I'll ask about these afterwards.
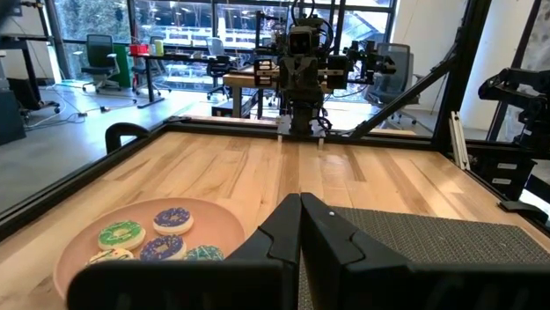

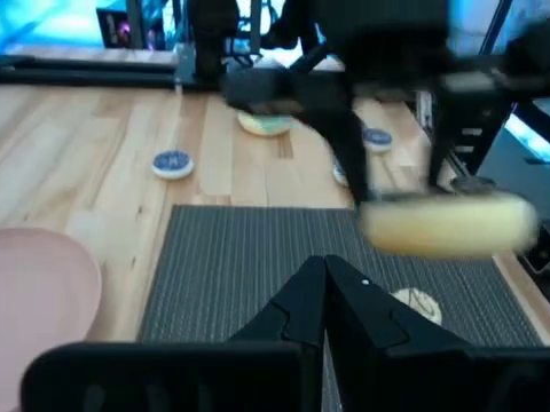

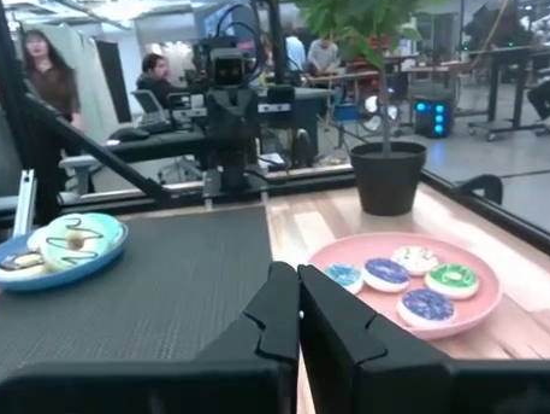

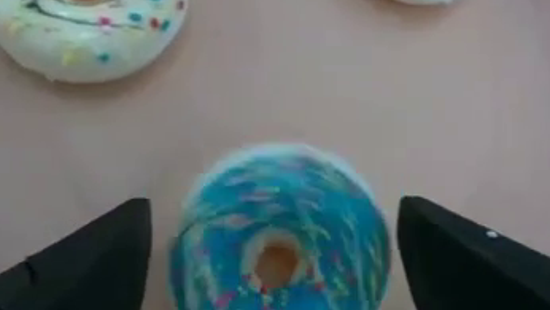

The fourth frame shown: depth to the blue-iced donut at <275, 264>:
106 mm
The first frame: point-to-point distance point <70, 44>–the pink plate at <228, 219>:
5193 mm
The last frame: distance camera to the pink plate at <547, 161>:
144 mm
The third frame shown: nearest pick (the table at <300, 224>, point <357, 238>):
Point <357, 238>
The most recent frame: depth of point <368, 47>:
146 mm
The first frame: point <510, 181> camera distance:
731 mm
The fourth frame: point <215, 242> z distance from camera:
102 mm
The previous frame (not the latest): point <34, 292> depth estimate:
485 mm
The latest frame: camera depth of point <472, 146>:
146 mm
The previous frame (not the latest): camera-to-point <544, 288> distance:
407 mm
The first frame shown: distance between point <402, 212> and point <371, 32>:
4015 mm
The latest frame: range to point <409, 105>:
145 mm
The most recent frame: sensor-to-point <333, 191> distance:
106 mm
